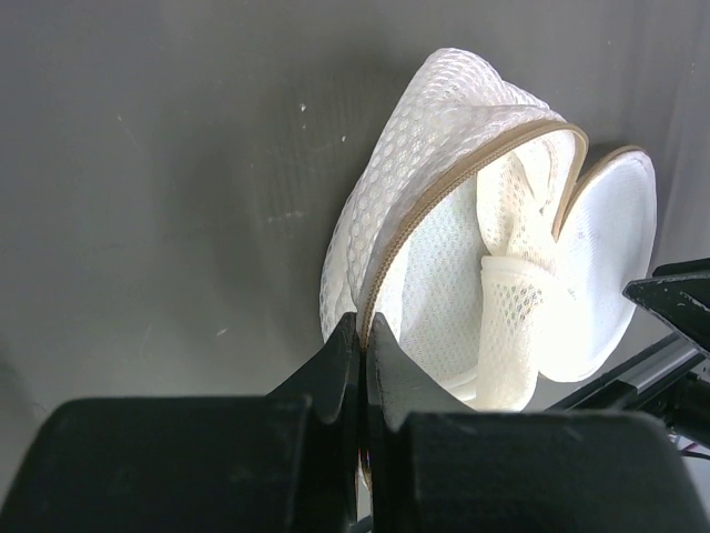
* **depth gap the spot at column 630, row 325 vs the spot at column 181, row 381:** 20.6 cm
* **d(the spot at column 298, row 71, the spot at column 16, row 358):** 13.7 cm
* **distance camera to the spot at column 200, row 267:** 16.1 cm
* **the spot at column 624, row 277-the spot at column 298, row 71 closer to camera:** the spot at column 298, row 71
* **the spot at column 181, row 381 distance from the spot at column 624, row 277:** 31.0 cm
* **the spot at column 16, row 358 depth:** 13.8 cm
